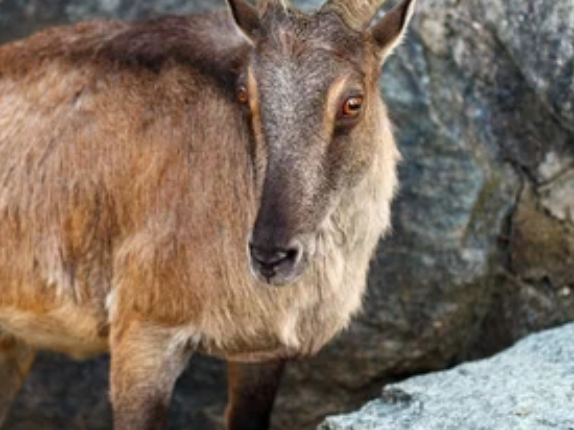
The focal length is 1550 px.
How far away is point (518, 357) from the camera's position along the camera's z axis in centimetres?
541

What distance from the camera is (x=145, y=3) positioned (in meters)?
6.53

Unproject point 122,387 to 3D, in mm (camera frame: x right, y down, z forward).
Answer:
(-566, 591, 5291)

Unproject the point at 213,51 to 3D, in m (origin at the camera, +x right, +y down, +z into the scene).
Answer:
(-0.25, -0.57, 5.39)

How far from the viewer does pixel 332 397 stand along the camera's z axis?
6442 mm

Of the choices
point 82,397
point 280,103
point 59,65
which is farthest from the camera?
point 82,397

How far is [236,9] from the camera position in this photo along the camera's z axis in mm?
4967

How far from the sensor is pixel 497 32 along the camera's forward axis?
6331 millimetres

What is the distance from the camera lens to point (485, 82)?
6340mm

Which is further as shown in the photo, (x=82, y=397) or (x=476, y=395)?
(x=82, y=397)

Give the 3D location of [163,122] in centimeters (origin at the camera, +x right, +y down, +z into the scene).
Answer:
(-43, -32, 541)

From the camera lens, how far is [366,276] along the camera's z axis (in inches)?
234

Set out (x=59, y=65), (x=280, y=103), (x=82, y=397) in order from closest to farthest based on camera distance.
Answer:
(x=280, y=103), (x=59, y=65), (x=82, y=397)

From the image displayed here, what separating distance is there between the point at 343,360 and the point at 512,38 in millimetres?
1473

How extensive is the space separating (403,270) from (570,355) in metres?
1.02

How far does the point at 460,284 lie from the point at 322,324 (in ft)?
3.35

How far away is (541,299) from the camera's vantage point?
627 centimetres

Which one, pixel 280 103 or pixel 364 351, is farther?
pixel 364 351

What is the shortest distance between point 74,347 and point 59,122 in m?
0.87

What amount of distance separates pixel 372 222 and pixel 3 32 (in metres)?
2.27

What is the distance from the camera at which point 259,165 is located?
4.95 m

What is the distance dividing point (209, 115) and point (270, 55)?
0.52 metres
